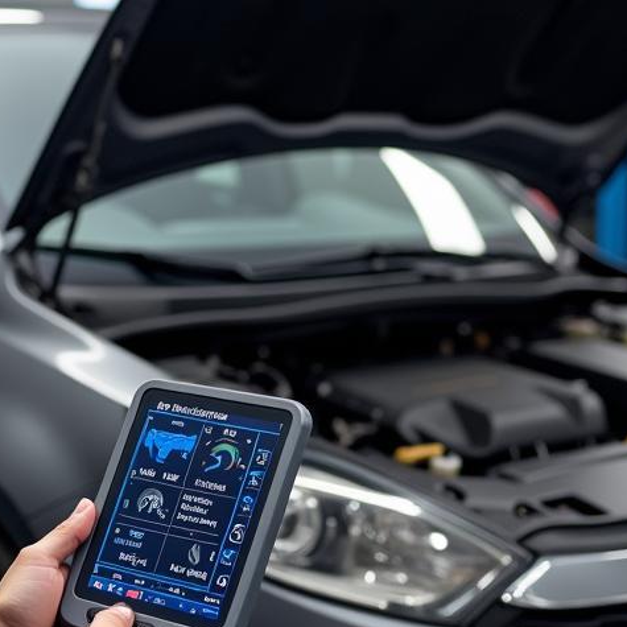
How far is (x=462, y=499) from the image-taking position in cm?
187

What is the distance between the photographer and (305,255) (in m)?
2.57

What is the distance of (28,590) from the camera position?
1.10m

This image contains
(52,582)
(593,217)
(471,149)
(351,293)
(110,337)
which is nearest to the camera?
(52,582)

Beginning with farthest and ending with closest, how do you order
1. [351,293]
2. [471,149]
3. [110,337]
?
[471,149], [351,293], [110,337]

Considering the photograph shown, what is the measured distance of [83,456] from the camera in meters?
1.80

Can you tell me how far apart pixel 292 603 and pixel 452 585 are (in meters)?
0.21

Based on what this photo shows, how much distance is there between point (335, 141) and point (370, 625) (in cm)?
124

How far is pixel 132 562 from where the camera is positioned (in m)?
1.10

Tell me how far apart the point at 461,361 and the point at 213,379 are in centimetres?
57

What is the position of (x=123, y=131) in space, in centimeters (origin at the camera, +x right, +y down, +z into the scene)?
(-31, -29, 219)

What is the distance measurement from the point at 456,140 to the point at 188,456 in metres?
1.77

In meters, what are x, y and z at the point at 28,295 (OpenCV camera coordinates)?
(-0.44, -0.03, 2.10)

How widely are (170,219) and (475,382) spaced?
0.66 meters

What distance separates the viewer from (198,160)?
2.41 m

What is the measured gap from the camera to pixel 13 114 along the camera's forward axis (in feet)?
7.99

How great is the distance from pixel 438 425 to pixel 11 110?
3.18 ft

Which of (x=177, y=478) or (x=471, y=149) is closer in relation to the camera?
(x=177, y=478)

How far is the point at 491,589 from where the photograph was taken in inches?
65.7

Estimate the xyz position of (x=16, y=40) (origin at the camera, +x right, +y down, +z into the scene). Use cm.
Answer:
(-58, -53, 262)

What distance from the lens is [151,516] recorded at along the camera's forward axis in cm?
113

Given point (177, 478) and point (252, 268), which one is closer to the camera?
point (177, 478)
